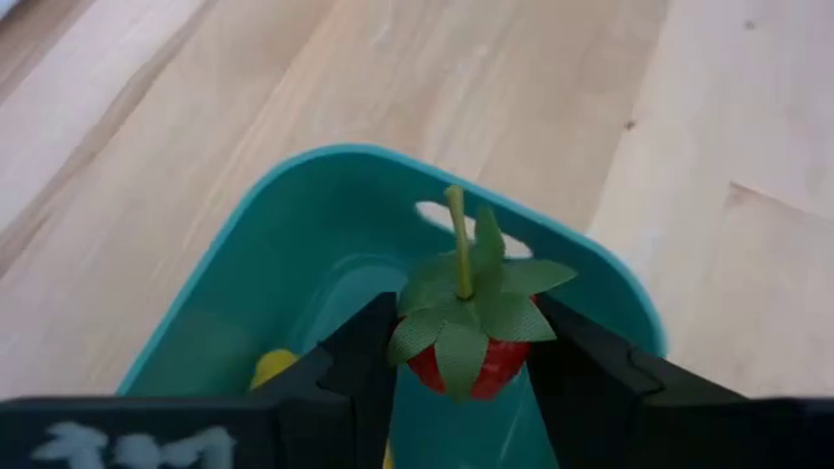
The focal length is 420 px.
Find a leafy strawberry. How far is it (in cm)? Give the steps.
Position in the image: (473, 321)
Opposite edges: (411, 273), (554, 336)
Span in the image = sqrt((554 - 411)**2 + (336 - 273)**2) = 156 px
Actual span ~ 3.3 cm
Depth = focal length * actual span / span in the image = 420 * 3.3 / 156 = 8.9 cm
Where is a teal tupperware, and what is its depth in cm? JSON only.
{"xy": [326, 235], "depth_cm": 13.6}
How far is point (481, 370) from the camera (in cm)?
8.6
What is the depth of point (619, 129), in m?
0.178
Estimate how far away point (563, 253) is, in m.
0.105
